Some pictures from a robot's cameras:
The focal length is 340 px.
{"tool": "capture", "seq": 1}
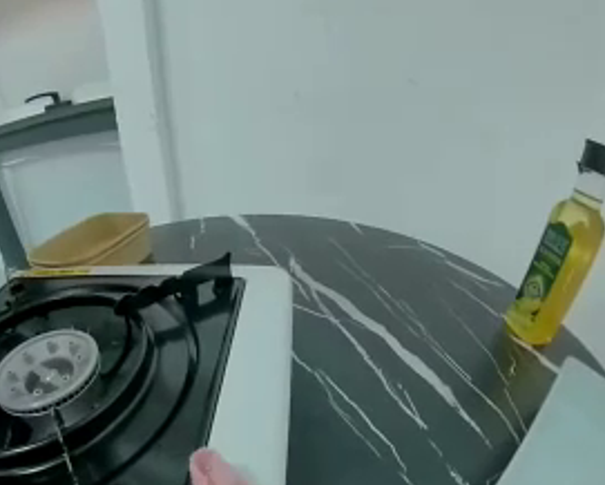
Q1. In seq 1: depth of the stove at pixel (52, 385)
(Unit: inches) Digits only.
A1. 5.6

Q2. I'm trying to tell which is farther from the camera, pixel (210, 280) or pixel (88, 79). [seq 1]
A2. pixel (88, 79)

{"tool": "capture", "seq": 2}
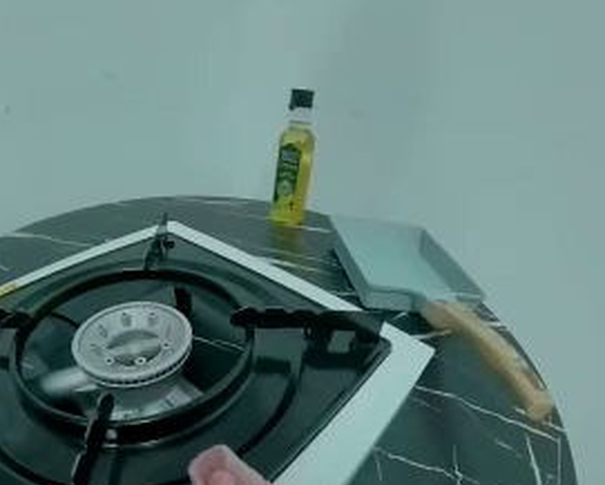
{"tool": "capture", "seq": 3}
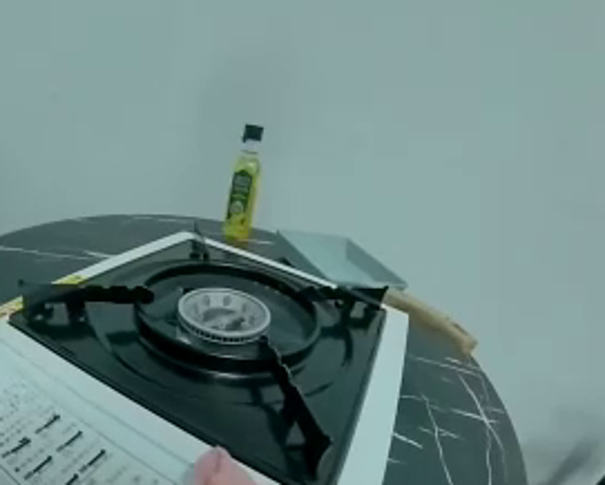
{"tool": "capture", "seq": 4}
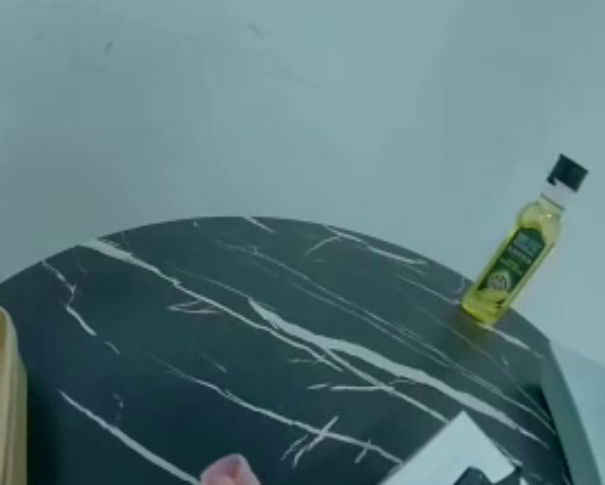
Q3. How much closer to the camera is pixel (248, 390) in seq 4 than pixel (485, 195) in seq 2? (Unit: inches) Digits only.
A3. 17.6

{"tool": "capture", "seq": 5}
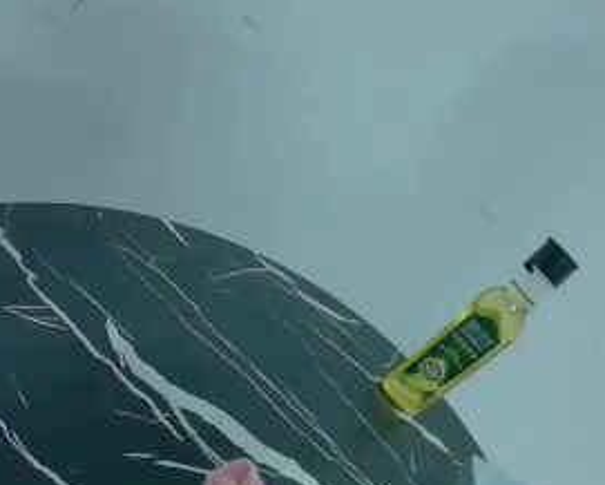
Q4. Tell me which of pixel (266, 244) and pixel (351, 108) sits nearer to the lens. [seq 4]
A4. pixel (266, 244)

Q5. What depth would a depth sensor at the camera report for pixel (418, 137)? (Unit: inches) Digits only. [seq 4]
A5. 32.2

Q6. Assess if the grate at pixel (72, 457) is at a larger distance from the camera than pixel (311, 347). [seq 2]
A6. No.

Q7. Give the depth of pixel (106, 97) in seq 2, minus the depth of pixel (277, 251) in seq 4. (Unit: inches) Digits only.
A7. 13.1

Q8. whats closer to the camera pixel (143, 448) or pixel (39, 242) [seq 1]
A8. pixel (143, 448)

